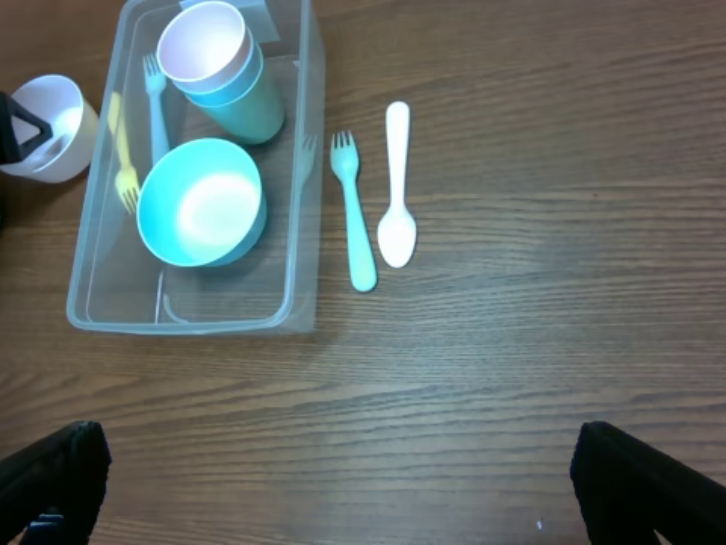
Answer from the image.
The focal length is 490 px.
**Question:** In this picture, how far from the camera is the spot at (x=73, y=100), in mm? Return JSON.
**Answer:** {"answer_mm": 510}

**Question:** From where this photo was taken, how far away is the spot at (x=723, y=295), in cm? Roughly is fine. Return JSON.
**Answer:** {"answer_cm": 37}

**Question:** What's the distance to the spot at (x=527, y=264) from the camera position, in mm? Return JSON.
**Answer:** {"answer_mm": 401}

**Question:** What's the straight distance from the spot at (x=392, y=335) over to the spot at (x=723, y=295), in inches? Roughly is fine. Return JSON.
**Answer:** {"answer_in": 10}

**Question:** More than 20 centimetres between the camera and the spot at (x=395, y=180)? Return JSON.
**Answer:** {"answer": true}

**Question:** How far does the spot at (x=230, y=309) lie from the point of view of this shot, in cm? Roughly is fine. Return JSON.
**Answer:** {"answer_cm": 44}

